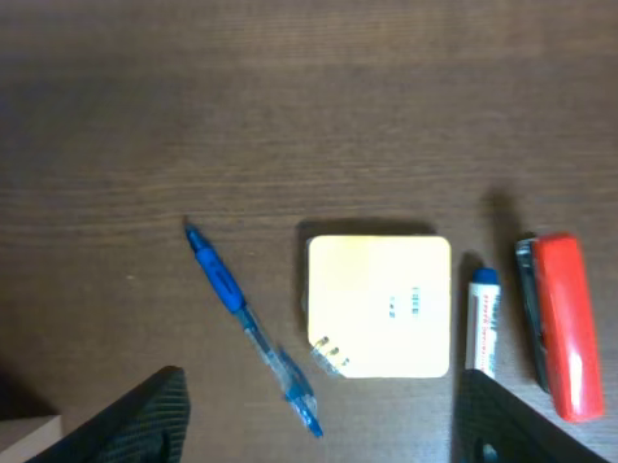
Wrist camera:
Is the white marker near [482, 319] farther left than the robot hand?
No
Say the gripper slides left. Does it end up farther from the blue pen near [252, 326]?
No
